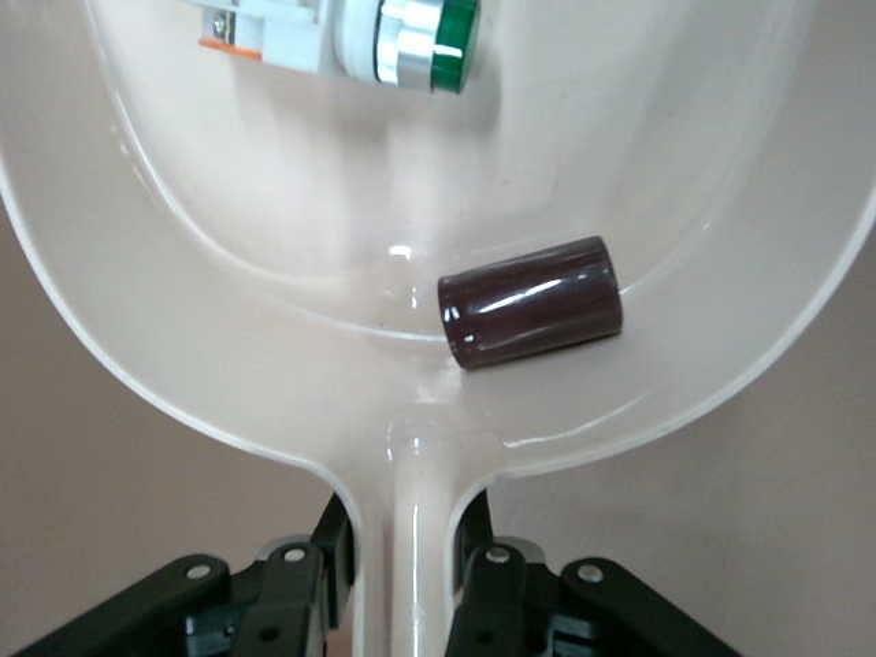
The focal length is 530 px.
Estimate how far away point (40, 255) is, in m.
0.129
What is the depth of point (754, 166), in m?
0.151
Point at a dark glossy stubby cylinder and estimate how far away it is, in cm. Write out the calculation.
Position in the image: (522, 307)
Opposite edges: (443, 325), (616, 282)
Apparent span = sqrt((616 - 443)**2 + (325 - 282)**2) = 178 px
Physical span ~ 5.5 cm
Depth = focal length * physical span / apparent span = 530 * 5.5 / 178 = 16.4 cm
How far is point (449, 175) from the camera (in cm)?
18.0
